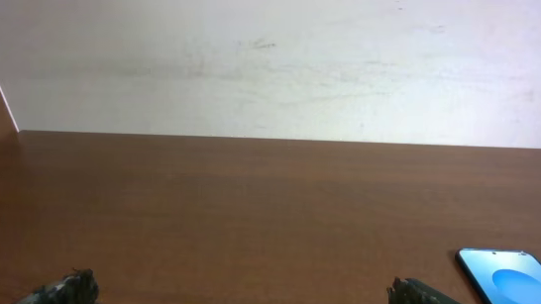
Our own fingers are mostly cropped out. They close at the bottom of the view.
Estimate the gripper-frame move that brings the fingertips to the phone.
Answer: Right: 25 centimetres, then down: 15 centimetres, then forward: 15 centimetres
